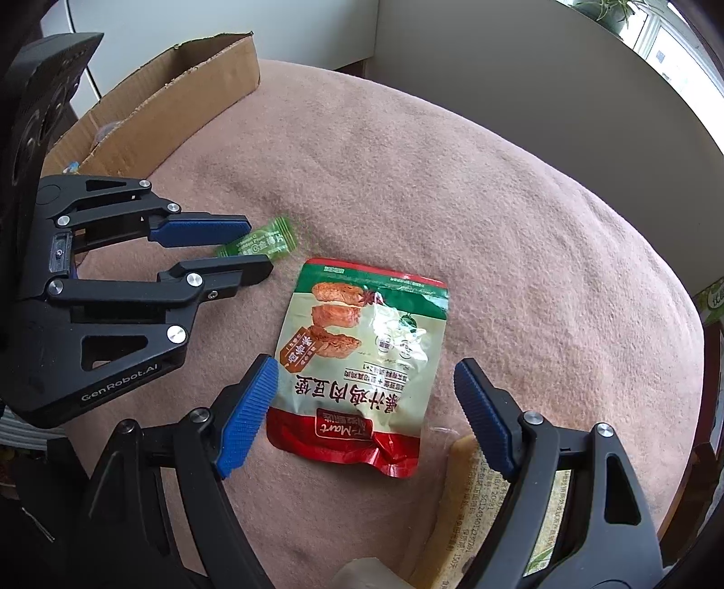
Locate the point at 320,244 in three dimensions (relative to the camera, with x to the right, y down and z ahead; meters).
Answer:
(-0.023, -0.023, 0.149)

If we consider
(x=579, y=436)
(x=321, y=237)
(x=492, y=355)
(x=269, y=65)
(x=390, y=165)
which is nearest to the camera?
(x=579, y=436)

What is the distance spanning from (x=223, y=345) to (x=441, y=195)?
15.3 cm

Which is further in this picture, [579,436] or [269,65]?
[269,65]

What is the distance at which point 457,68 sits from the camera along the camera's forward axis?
18.10 inches

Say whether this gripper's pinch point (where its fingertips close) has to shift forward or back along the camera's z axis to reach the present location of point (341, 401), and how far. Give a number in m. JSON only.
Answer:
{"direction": "back", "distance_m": 0.023}

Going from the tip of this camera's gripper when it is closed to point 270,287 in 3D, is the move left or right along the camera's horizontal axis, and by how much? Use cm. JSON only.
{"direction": "left", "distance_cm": 5.0}

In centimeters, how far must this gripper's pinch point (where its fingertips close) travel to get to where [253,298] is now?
6.6

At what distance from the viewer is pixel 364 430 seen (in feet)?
0.343

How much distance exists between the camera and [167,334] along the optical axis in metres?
0.078

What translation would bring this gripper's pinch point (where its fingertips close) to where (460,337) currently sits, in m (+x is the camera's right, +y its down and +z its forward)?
(0.047, -0.011, 0.003)

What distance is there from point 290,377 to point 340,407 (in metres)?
0.025

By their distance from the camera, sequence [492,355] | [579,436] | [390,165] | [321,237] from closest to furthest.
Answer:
[579,436], [492,355], [321,237], [390,165]

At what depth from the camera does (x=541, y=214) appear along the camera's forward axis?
16.5 centimetres

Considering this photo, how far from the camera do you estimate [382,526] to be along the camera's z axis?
94 mm

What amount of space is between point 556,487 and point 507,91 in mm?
659

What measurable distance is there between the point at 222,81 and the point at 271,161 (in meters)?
0.115

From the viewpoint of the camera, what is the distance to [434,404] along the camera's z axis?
0.118 meters

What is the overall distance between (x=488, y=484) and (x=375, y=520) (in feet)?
0.189

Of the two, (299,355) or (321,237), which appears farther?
(321,237)

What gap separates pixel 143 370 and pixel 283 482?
8.0 cm

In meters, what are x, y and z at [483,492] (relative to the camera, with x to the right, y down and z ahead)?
(0.044, 0.075, 0.074)

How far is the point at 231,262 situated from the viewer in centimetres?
11.9

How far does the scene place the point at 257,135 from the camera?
187 millimetres

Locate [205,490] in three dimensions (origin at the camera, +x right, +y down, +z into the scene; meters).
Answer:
(-0.037, 0.047, 0.044)

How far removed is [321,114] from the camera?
0.652 feet
